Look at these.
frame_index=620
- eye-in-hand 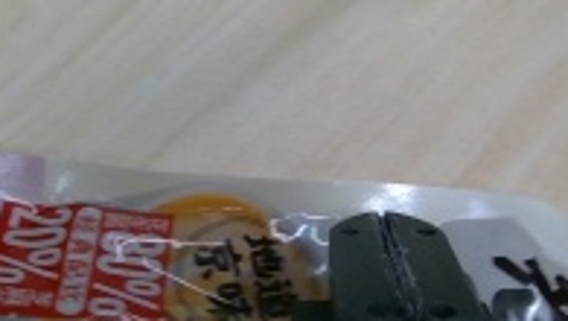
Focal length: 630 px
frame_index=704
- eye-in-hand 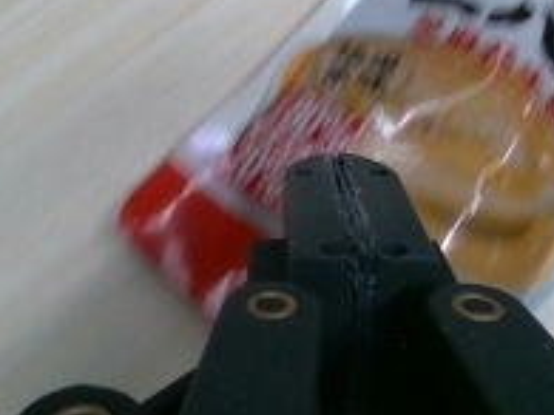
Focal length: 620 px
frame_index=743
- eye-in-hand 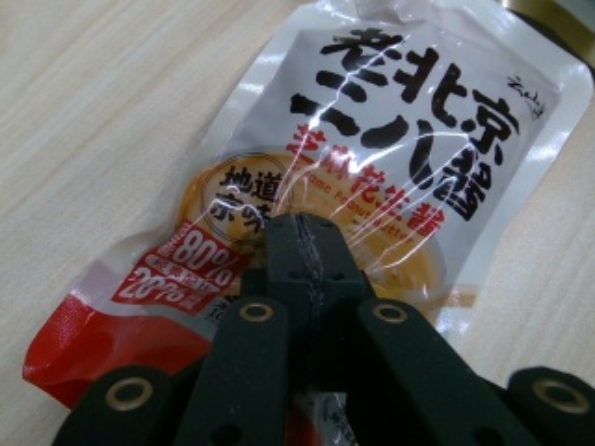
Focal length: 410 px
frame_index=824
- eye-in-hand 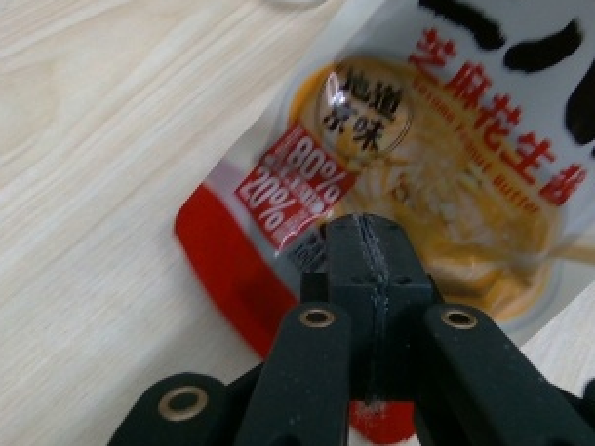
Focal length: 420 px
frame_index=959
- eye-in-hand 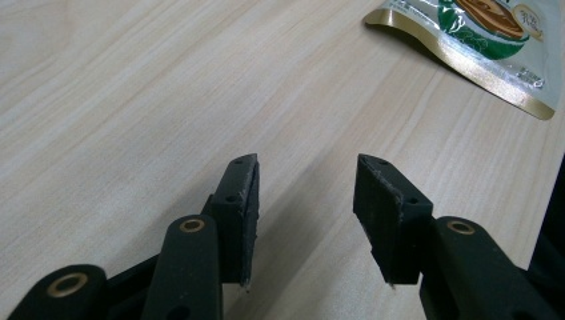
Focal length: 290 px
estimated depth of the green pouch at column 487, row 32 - 16.5 centimeters
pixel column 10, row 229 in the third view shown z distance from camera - 10.6 centimeters
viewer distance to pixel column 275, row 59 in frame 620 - 14.0 centimeters
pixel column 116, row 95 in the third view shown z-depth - 12.1 centimeters
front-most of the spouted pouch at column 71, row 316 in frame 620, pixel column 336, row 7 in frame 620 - the spouted pouch at column 71, row 316 in frame 620
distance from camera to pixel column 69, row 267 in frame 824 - 13.7 centimeters
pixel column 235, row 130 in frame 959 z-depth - 13.5 centimeters
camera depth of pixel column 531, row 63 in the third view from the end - 13.5 centimeters
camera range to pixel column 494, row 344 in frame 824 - 6.3 centimeters
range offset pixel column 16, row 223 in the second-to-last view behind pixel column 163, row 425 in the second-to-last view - 8.8 centimeters
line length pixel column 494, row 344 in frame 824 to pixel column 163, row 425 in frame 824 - 4.8 centimeters
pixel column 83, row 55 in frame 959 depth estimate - 13.4 centimeters
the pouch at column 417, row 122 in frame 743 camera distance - 11.0 centimeters
